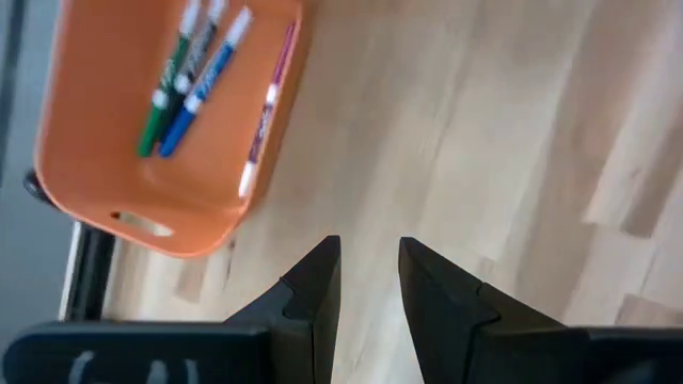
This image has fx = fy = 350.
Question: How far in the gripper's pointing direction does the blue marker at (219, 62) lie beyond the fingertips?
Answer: 192mm

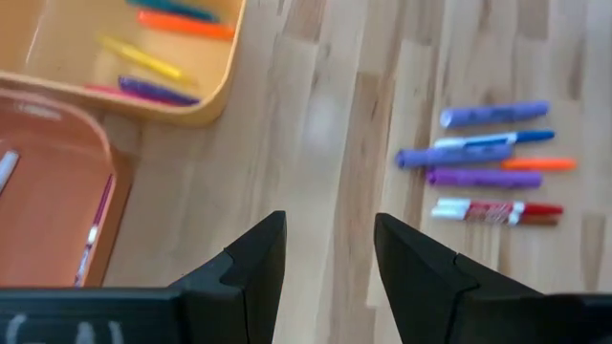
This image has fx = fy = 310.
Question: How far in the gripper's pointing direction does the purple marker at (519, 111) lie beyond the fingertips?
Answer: 234mm

